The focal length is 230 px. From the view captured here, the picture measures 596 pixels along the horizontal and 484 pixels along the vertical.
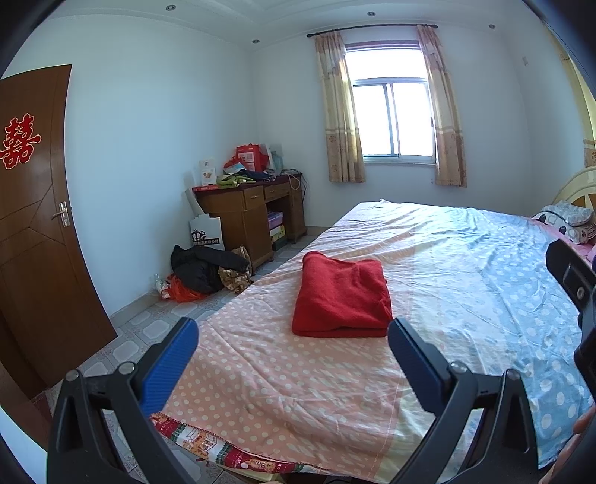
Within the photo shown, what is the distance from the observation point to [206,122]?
6.379 ft

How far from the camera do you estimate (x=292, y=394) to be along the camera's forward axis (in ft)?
0.94

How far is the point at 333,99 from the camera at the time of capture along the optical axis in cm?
207.6

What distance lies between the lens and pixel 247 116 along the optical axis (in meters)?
2.45

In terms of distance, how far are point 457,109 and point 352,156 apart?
1.34 meters

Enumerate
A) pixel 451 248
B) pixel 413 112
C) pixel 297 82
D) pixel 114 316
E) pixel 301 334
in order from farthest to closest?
1. pixel 297 82
2. pixel 413 112
3. pixel 114 316
4. pixel 451 248
5. pixel 301 334

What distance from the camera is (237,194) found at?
1.79m

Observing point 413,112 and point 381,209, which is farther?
point 413,112

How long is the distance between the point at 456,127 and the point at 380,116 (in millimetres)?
867

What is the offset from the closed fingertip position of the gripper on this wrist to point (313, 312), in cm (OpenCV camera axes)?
(4.1, 7.2, 27.7)

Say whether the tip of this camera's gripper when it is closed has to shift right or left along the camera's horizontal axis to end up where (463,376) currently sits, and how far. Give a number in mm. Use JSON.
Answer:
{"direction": "right", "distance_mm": 63}

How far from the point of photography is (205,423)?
0.26 m

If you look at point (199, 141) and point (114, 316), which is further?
point (199, 141)

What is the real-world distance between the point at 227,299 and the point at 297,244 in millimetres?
1156

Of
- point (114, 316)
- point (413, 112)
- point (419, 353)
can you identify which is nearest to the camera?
point (419, 353)

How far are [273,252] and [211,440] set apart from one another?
216.5 centimetres

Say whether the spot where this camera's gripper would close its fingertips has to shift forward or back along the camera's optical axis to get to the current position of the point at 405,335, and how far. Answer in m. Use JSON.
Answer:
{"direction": "back", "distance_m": 0.040}

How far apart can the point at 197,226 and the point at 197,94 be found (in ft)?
4.53

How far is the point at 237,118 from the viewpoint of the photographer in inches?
90.77

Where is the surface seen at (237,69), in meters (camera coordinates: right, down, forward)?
(-0.672, -2.306, 2.115)

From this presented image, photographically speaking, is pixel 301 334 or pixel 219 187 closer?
pixel 301 334

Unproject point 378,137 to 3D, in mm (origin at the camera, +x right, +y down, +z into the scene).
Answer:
(973, -1292, 2168)

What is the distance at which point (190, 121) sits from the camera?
177.9 cm

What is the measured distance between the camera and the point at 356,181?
7.650 feet

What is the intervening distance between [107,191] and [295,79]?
240.6 cm

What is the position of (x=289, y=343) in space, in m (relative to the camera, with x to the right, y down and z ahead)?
(-0.003, 0.158, 0.385)

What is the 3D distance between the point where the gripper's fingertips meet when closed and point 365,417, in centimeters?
24.4
